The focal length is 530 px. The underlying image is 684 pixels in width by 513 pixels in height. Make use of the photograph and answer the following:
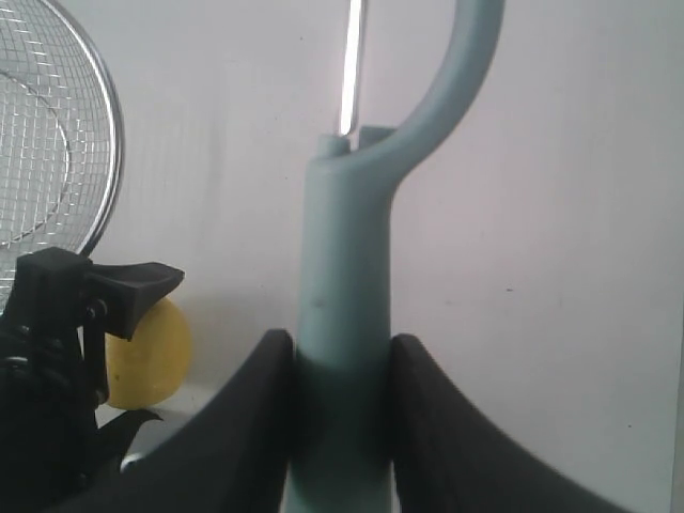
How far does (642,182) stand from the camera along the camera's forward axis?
368 millimetres

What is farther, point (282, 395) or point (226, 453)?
point (282, 395)

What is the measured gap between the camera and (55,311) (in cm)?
20.4

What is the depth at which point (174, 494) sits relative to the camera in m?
0.061

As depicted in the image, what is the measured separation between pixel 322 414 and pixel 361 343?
15 millimetres

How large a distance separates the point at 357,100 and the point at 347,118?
1.3cm

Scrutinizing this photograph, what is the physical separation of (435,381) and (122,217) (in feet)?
0.942

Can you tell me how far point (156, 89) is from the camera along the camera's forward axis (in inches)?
13.20

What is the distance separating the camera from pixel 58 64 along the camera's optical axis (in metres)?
0.316

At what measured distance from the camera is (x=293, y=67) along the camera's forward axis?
0.344 m

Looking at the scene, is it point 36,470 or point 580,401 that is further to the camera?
point 580,401

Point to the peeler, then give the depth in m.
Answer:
[348, 246], 0.103 m

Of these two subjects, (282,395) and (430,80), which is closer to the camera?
(282,395)

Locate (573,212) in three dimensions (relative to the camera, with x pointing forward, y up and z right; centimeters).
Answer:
(36.3, 1.4, 15.9)

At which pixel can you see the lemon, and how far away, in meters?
(150, 354), 0.286 meters

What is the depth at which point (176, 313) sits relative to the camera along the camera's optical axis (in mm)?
311

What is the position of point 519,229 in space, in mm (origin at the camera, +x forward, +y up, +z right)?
(360, 2, 121)

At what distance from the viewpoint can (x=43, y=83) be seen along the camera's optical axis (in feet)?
1.061

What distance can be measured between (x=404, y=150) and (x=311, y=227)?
24 millimetres
